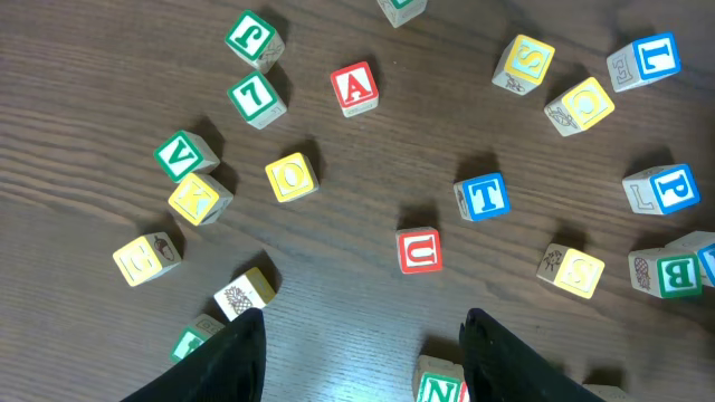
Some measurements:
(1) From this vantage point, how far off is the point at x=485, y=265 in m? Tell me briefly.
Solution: The camera is 0.298 metres from the point at x=485, y=265.
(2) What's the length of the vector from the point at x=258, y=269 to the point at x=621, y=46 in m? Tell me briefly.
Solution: About 0.350 metres, straight-line.
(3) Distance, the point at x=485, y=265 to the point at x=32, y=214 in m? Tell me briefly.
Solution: Best guess: 0.389 metres.
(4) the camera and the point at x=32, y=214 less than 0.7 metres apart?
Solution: Yep
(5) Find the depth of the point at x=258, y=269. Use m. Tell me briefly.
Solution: About 0.302 metres from the camera.
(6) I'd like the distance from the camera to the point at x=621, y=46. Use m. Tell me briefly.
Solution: Roughly 0.292 metres from the viewpoint.
